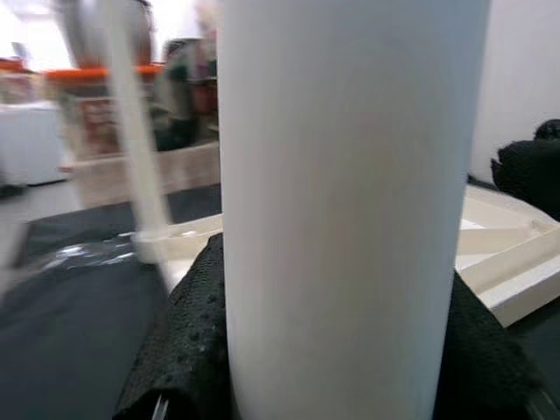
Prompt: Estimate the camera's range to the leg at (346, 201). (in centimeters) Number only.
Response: 5.7

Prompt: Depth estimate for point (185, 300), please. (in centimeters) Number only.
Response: 6.5

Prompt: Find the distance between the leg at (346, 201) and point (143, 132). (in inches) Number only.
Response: 16.1

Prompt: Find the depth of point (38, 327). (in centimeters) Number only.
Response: 34.2

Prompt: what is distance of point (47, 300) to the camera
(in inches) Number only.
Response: 15.1

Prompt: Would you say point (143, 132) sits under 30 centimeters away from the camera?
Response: no

